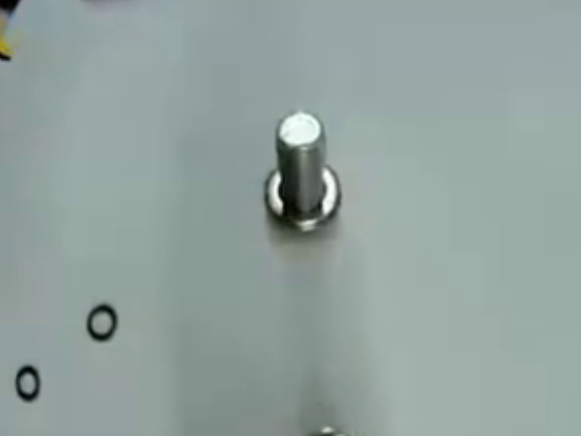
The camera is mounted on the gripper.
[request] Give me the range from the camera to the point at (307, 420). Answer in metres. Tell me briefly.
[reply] It's 0.171m away.
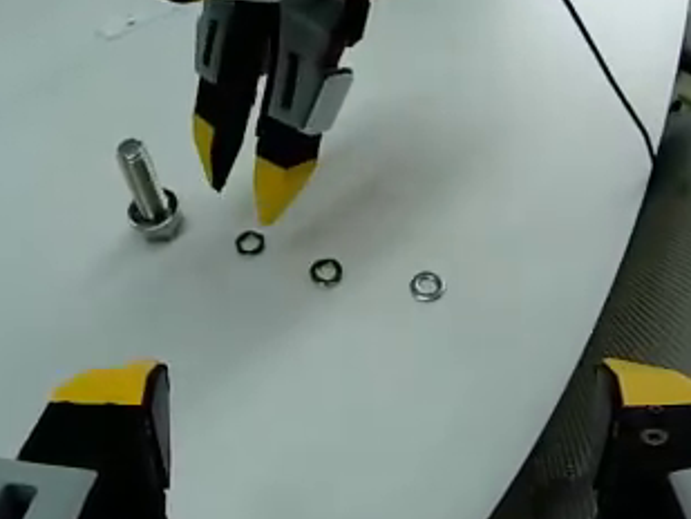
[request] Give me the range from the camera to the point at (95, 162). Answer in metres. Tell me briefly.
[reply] It's 0.336m away.
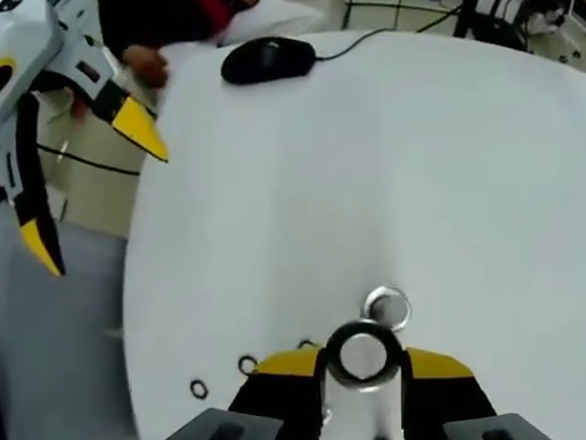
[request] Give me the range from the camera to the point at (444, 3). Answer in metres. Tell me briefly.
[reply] It's 1.184m away.
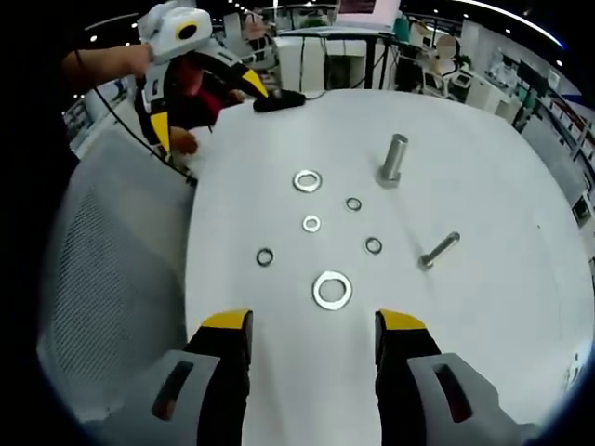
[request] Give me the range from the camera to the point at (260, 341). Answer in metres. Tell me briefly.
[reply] It's 0.146m away.
